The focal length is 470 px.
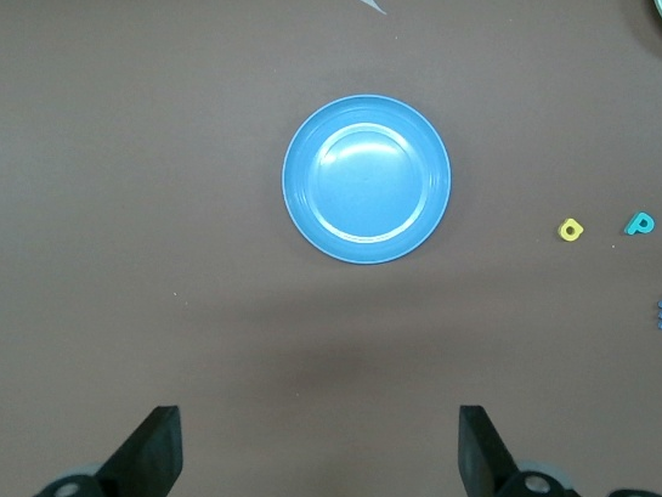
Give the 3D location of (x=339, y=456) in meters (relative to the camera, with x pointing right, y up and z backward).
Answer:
(0.012, -0.272, -0.621)

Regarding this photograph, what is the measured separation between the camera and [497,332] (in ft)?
1.936

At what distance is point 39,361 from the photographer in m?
0.620

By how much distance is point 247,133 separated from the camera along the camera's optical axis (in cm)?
57.1

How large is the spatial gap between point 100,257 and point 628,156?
0.666 metres

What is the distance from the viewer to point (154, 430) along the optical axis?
0.135 metres

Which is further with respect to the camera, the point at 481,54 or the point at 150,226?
the point at 150,226

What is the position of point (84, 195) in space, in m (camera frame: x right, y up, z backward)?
(-0.303, 0.066, -0.589)

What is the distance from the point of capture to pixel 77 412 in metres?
0.627

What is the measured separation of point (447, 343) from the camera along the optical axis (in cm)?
59.4

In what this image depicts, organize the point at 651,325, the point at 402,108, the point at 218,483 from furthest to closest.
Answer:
the point at 218,483 → the point at 651,325 → the point at 402,108

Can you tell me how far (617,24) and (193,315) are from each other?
0.625 meters

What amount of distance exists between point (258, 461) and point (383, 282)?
289mm

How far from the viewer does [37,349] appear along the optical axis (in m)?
0.618

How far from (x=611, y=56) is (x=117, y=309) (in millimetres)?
682

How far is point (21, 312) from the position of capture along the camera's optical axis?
613 mm

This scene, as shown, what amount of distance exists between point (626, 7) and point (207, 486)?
2.614 ft

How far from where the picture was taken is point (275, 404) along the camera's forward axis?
615mm

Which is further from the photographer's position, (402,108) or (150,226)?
(150,226)

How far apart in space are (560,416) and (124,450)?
61.5cm

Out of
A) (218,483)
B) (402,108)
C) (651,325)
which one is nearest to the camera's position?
(402,108)

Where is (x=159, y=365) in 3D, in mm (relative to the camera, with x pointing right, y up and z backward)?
(-219, -149, -614)
